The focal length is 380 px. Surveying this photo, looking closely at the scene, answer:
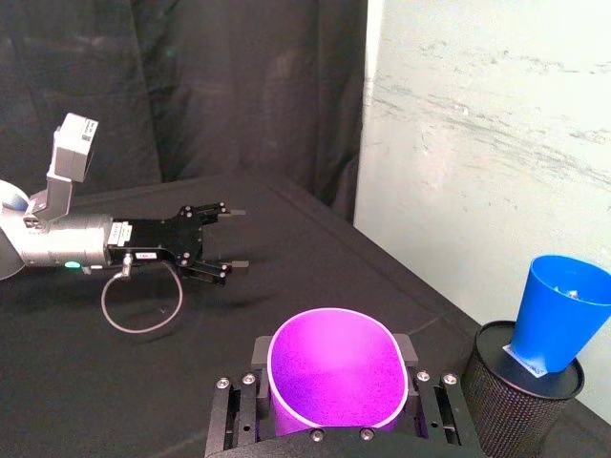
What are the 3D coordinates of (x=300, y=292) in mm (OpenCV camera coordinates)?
(-6, 88, 528)

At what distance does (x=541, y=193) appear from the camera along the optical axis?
2.101 ft

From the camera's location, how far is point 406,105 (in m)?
0.889

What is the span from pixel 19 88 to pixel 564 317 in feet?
2.734

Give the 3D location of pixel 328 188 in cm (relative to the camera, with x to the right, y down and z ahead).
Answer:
(6.8, -11.6, 106.4)

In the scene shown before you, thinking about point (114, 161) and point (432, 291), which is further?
point (114, 161)

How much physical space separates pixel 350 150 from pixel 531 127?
49.2 centimetres

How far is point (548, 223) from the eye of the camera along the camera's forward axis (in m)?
0.641

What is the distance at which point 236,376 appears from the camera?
40.2cm

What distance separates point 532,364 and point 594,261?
0.392m

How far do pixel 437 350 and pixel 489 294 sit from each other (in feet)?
1.346

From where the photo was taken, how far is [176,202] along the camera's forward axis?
0.747 m

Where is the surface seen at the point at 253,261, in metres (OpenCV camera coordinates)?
(-0.080, 0.050, 0.584)

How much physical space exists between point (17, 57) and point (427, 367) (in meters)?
0.786

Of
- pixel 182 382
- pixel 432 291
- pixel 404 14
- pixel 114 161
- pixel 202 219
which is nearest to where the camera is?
pixel 182 382

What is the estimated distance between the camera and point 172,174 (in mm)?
852

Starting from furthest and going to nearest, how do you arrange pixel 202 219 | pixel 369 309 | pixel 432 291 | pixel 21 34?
pixel 21 34, pixel 432 291, pixel 369 309, pixel 202 219

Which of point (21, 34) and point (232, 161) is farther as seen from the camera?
point (232, 161)

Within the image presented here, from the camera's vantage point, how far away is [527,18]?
60.4 cm

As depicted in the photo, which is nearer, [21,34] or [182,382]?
[182,382]

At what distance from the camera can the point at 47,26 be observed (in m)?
0.622

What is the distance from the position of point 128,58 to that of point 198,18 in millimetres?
155

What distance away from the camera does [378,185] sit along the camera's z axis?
104.9cm
